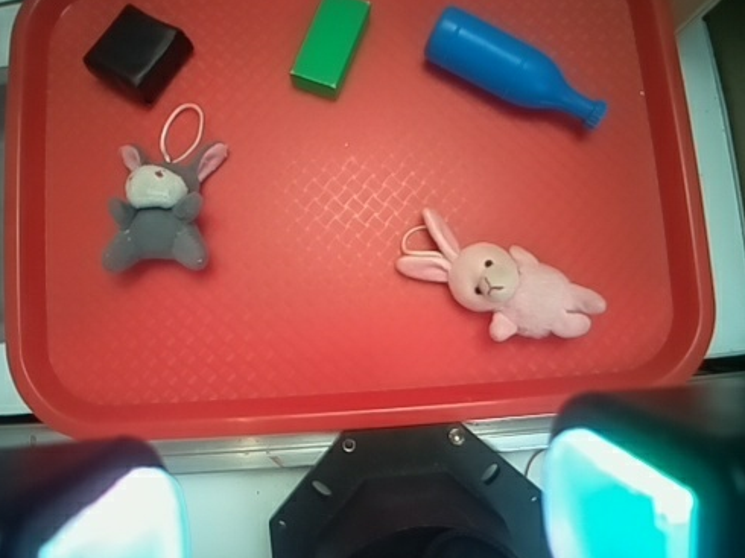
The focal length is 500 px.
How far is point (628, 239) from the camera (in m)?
0.307
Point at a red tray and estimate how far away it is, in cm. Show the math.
Location: (362, 389)
Endpoints: (6, 200), (692, 155)
Apparent size = sqrt((692 - 6)^2 + (200 - 155)^2) = 687 px
Physical size ≈ 42.0 cm
Distance from the camera = focal length * physical size / apparent size = 500 * 42.0 / 687 = 30.6 cm
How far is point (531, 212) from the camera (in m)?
0.307
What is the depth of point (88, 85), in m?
0.314
